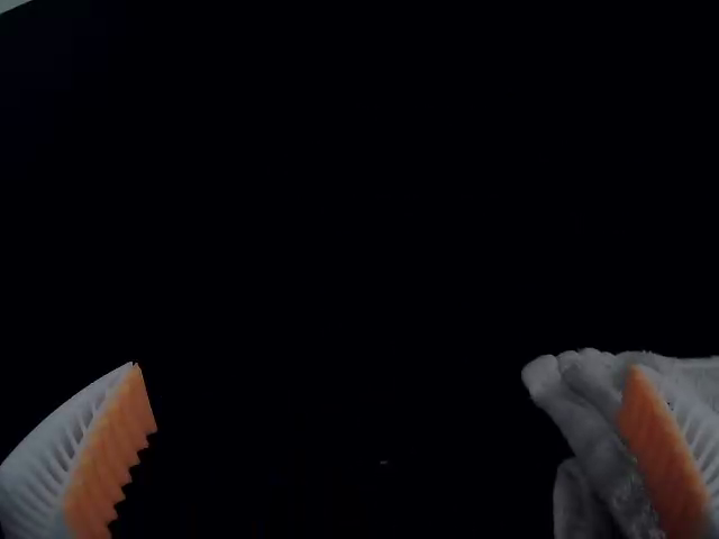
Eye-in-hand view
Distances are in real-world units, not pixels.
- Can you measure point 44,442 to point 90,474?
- About 0.4 inches.
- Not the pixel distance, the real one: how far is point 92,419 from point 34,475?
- About 0.8 inches.
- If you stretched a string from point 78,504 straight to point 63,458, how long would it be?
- About 0.4 inches.
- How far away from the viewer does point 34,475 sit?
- About 3.3 inches.
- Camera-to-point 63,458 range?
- About 3.5 inches.
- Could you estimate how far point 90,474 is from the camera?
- About 3.6 inches.
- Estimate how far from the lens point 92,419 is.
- About 4.0 inches.
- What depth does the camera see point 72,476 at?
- About 3.5 inches.
